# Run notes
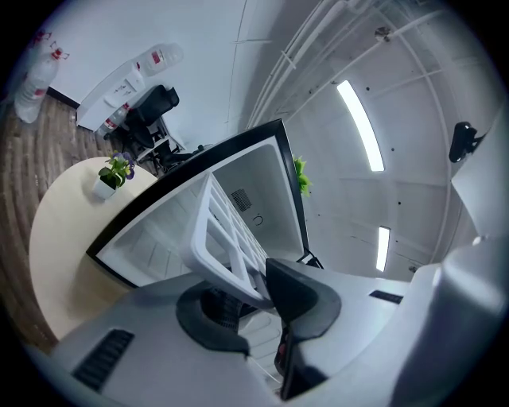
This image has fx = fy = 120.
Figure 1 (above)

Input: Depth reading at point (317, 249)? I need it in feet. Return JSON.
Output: {"result_ft": 16}
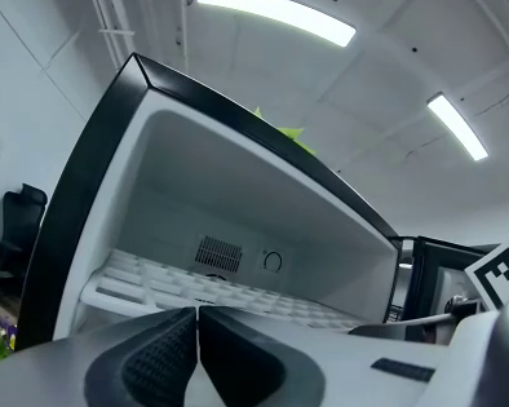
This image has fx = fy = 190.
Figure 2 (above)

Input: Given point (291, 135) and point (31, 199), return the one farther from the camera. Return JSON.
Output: {"result": "point (31, 199)"}
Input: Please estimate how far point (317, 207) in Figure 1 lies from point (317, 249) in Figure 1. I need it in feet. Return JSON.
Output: {"result_ft": 7}
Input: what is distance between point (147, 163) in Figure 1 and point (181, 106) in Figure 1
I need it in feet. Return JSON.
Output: {"result_ft": 4}
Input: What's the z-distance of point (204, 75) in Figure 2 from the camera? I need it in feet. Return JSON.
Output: {"result_ft": 10}
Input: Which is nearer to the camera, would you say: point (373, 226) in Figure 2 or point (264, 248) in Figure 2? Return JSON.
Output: {"result": "point (373, 226) in Figure 2"}
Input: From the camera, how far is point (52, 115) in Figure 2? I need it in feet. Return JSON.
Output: {"result_ft": 4}
